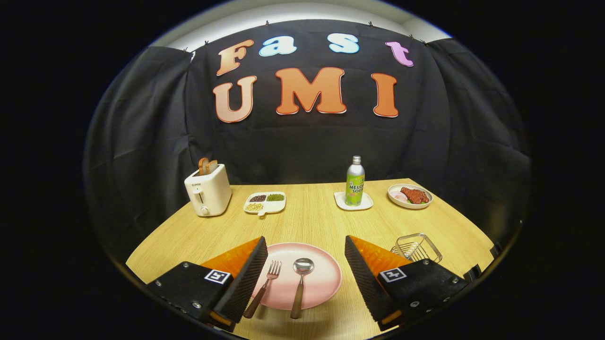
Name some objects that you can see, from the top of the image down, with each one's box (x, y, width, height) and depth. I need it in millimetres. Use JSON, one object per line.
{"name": "orange letter", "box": [276, 67, 70, 48], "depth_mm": 622}
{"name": "orange letter", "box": [371, 73, 27, 45], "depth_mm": 655}
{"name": "orange letter", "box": [213, 76, 44, 47], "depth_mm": 703}
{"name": "green bottle", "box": [345, 156, 20, 50], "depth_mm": 472}
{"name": "white toaster", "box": [184, 164, 48, 53], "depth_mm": 433}
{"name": "brown fried meat", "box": [400, 187, 29, 17], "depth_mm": 472}
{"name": "white divided plate", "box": [243, 192, 43, 24], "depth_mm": 513}
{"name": "white divided plate", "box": [334, 192, 39, 19], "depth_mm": 524}
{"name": "metal wire basket", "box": [391, 233, 51, 30], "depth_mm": 278}
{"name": "pink plate", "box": [252, 243, 90, 67], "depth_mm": 224}
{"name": "fork", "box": [243, 260, 39, 58], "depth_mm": 269}

